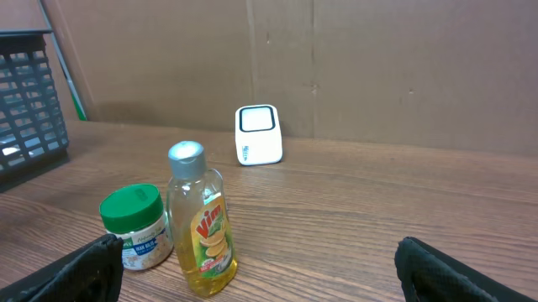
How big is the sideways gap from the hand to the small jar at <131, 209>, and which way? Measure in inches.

Approximately 5.9 inches to the left.

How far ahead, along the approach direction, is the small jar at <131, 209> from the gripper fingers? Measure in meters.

Close to 0.171 meters.

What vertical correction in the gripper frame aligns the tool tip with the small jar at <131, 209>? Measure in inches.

It's 4.4 inches down.

